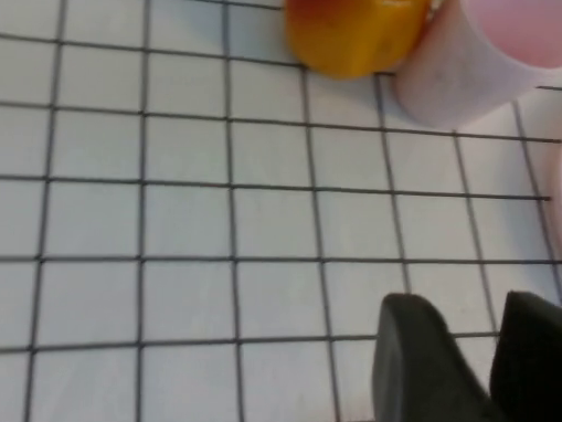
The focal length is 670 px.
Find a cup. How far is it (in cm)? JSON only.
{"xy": [480, 39], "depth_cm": 34.4}
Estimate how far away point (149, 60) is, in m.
0.412
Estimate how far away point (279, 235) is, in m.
0.380
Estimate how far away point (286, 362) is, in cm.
35.0
